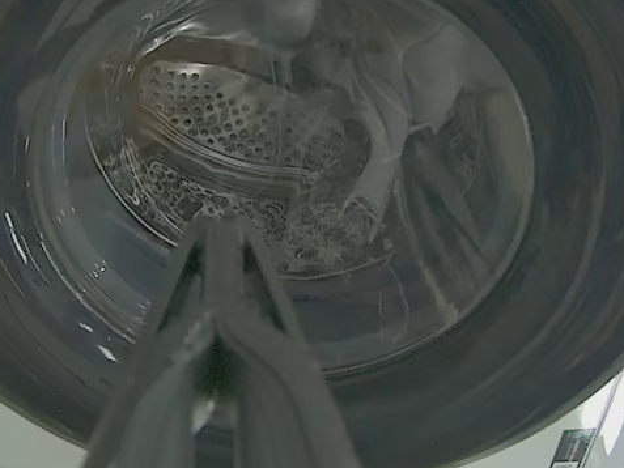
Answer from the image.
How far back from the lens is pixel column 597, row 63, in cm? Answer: Looks like 30.9 cm.
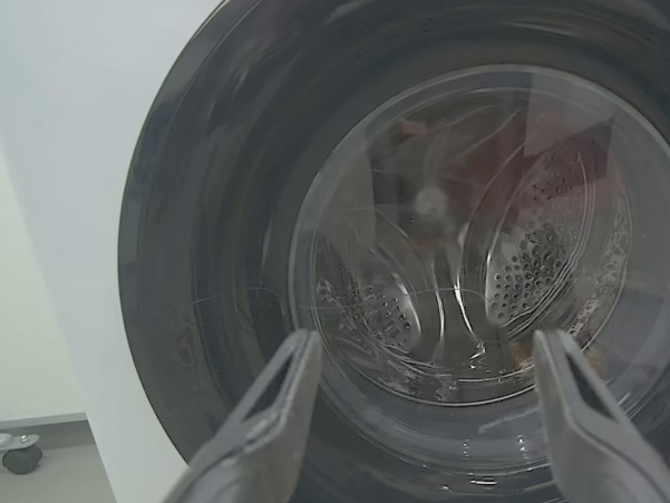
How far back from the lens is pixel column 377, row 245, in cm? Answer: Looks like 40.3 cm.
